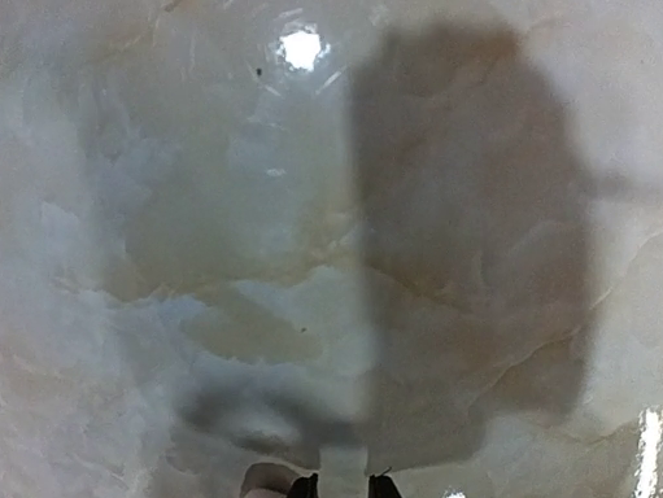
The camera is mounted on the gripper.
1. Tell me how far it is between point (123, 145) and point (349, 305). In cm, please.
5.4cm
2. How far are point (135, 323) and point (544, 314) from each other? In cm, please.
8.7cm
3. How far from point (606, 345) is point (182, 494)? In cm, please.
11.8cm
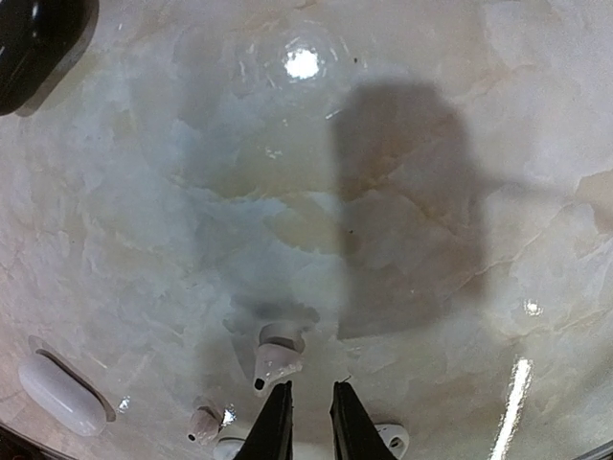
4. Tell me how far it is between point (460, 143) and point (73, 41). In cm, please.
13.5cm
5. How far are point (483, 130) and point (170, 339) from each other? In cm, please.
13.7cm
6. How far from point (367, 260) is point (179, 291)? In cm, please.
6.9cm
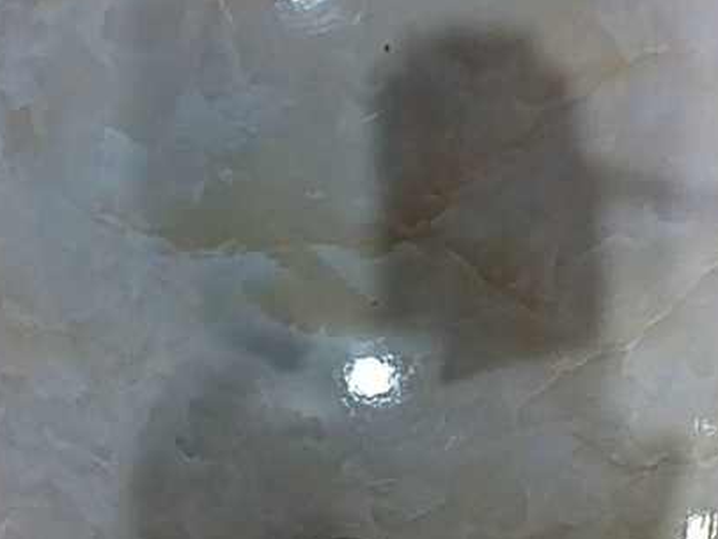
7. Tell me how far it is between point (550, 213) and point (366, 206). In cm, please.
3.6cm
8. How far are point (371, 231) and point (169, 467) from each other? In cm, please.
7.7cm
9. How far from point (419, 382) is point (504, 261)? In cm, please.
3.1cm
